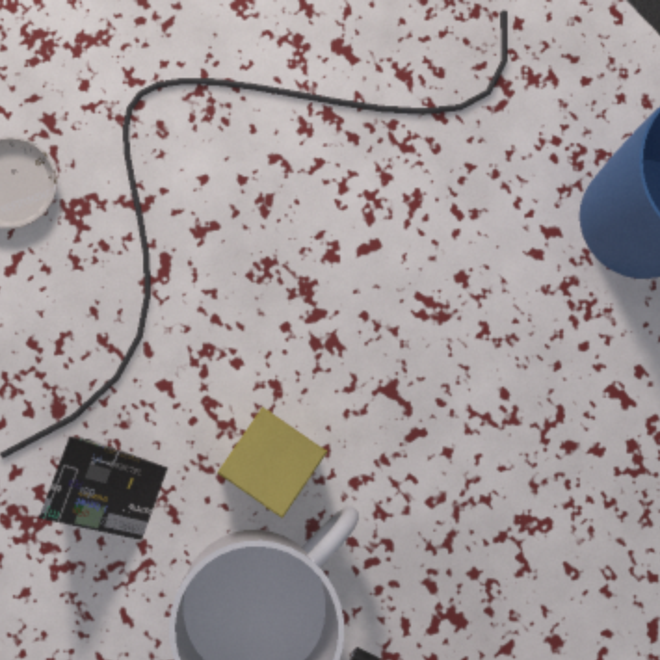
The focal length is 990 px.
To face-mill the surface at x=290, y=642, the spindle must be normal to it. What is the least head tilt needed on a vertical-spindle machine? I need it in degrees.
0
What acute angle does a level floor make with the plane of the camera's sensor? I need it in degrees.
9
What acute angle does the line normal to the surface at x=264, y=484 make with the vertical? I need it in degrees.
0
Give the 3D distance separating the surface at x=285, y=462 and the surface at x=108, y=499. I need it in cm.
10.7
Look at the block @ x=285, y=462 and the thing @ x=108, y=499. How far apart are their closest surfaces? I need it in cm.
3.1
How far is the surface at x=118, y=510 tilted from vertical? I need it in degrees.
36
